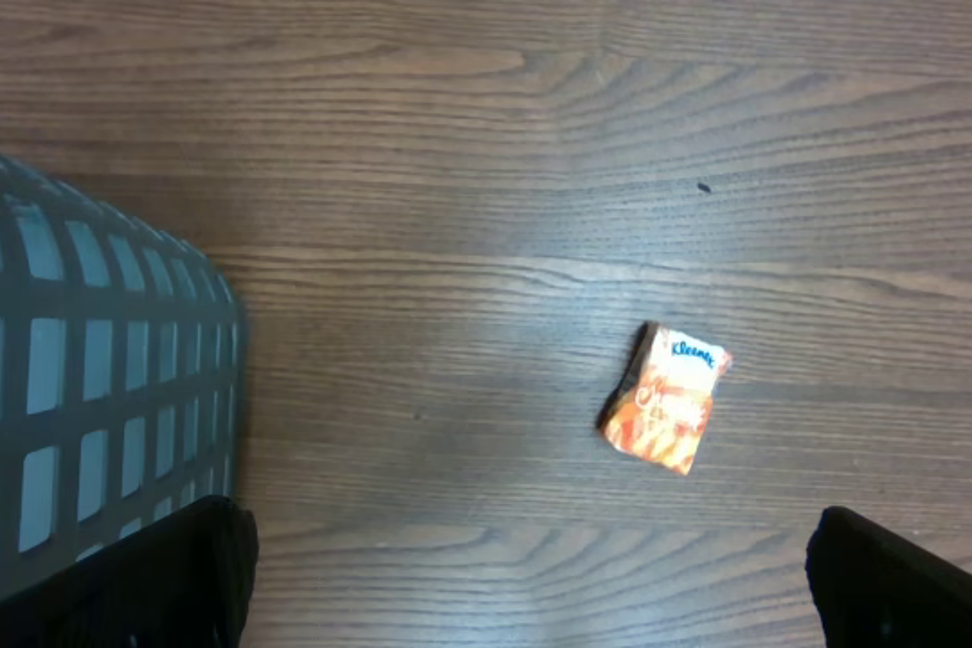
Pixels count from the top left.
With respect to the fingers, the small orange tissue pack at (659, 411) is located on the right.
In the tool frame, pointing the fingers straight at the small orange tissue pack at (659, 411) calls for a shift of 7 cm right and 11 cm down.
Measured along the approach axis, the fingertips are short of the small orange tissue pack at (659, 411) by 20 cm.
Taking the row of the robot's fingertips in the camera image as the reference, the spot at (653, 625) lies below it.
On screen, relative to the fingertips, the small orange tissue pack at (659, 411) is higher.
